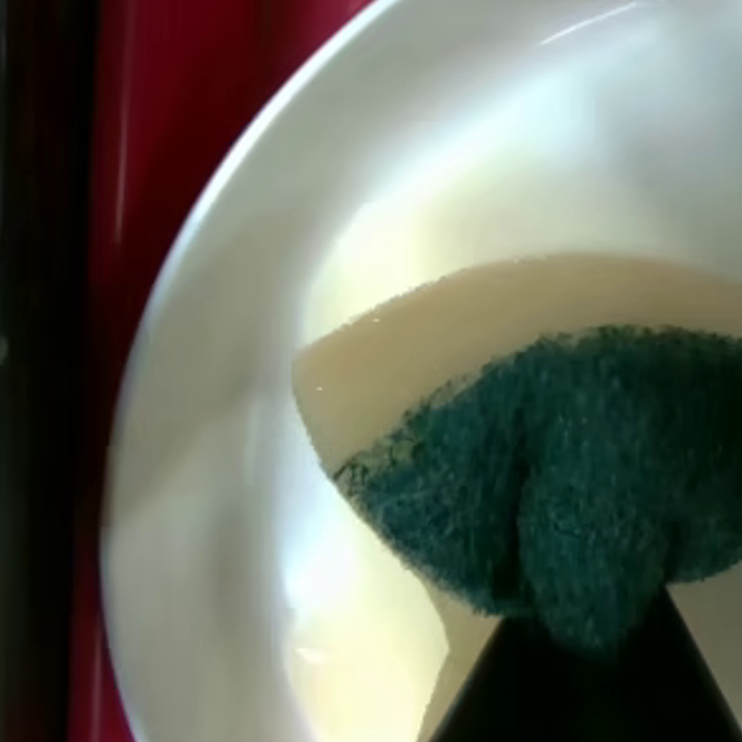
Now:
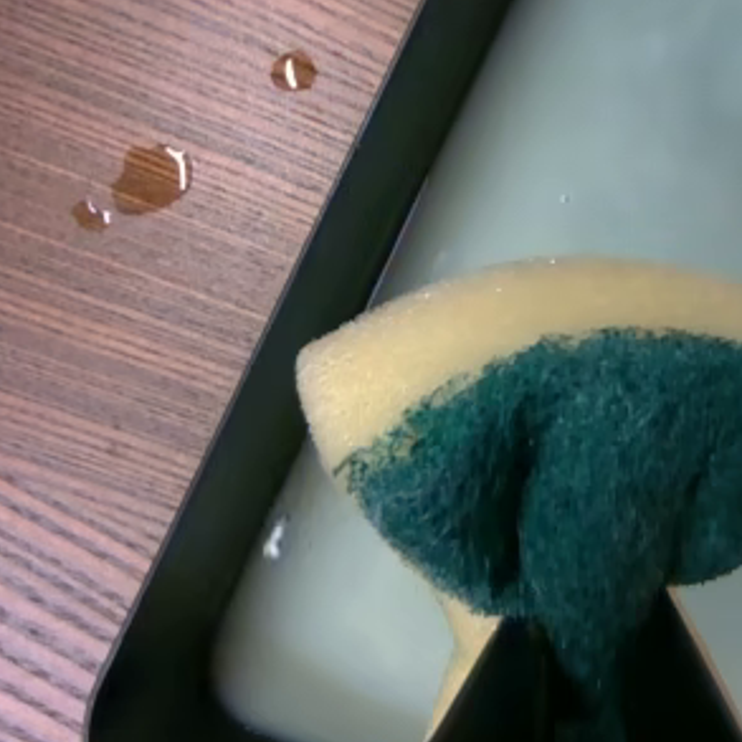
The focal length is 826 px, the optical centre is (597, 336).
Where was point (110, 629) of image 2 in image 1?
out of view
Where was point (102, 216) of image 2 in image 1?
out of view
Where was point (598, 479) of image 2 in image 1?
moved
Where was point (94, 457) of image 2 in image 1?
out of view
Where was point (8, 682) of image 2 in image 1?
out of view
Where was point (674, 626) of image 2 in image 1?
on the gripper
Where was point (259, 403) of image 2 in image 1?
out of view
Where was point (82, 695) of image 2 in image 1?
out of view
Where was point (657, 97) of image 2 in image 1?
out of view
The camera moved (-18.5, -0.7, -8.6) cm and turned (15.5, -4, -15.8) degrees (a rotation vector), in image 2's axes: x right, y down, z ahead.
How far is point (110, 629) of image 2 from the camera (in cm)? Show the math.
In image 1: out of view, so can't triangulate
Depth ≈ 19.1 cm
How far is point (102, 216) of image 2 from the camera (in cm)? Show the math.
In image 1: out of view, so can't triangulate
Depth ≈ 19.3 cm
